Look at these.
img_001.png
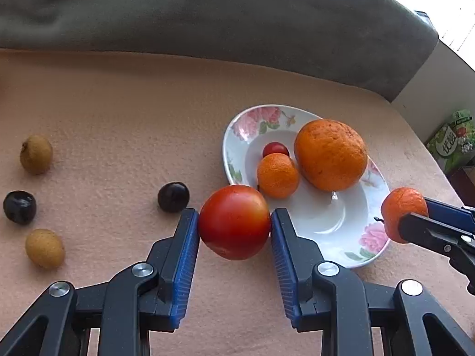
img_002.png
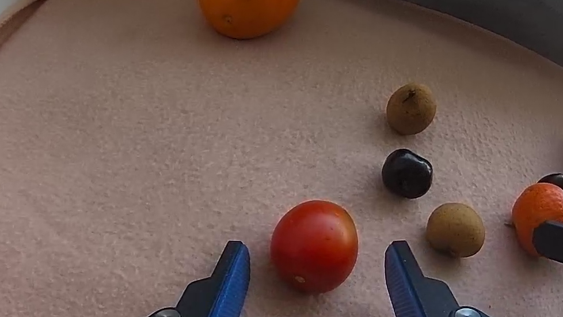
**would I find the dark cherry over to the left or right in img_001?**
Left

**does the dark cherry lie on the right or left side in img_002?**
Right

